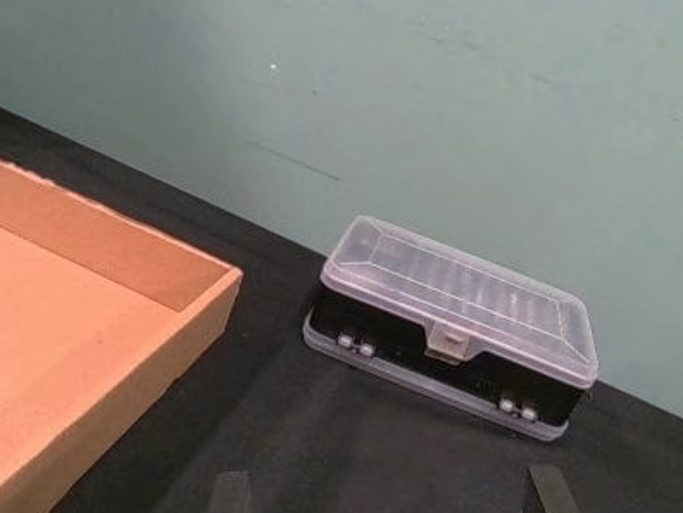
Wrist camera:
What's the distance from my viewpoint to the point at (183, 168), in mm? 813
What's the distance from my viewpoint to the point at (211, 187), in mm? 809
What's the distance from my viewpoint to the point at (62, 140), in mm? 500
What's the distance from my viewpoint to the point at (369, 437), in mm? 336
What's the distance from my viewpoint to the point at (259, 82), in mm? 740
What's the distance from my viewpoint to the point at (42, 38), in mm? 814
